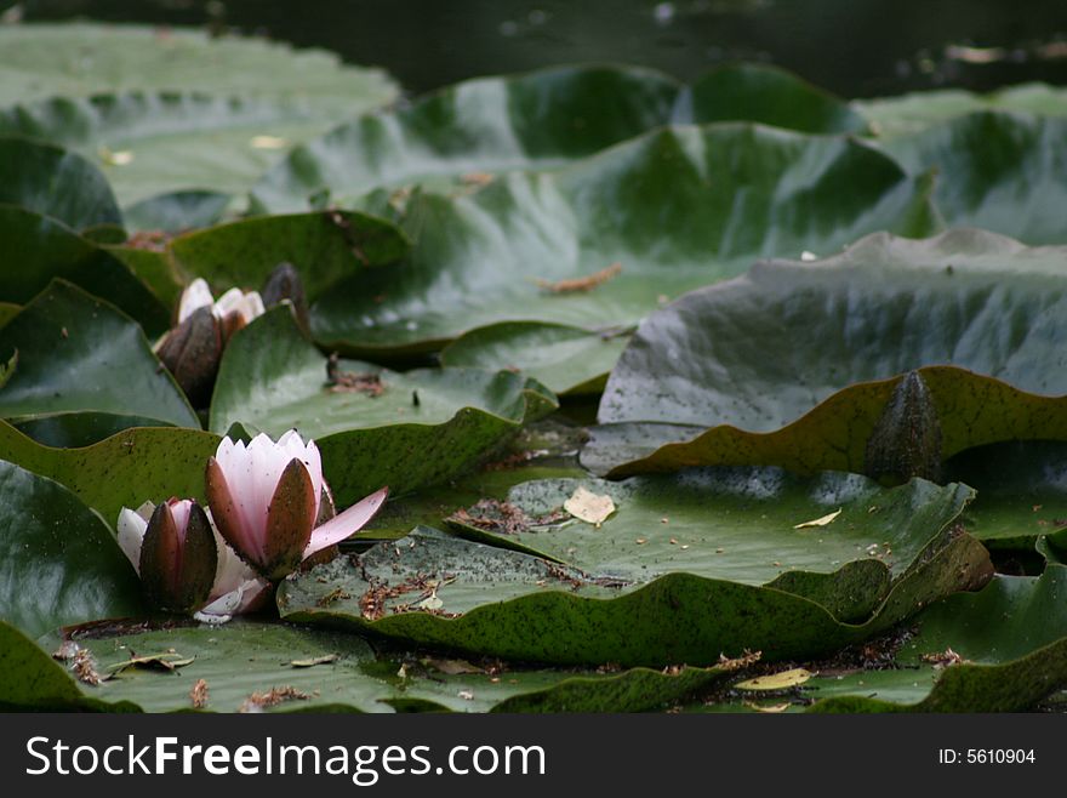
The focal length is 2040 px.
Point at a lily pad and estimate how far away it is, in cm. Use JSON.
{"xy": [593, 605], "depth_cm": 66.6}
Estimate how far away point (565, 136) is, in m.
1.274
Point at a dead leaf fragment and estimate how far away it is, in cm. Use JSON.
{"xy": [581, 281], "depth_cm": 103.2}
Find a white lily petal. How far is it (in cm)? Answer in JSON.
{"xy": [346, 523], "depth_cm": 73.0}
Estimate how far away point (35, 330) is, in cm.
83.3
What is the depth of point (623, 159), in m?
1.092
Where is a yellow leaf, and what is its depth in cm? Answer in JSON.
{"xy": [776, 680], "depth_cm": 67.2}
